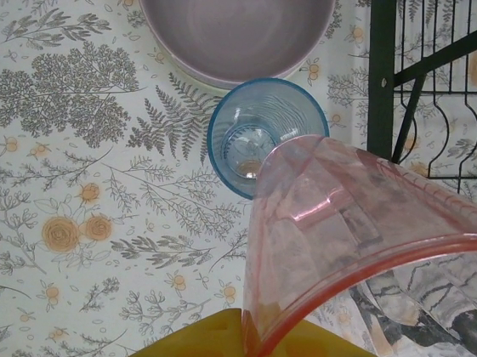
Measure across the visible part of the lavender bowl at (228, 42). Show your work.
Actual size ≈ 12.1 cm
Opposite edges: (160, 44), (316, 44)
Apparent size = 316 - 160 = 156 px
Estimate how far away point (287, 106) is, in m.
0.229
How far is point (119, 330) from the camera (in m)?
0.370
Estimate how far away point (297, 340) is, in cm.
7.3
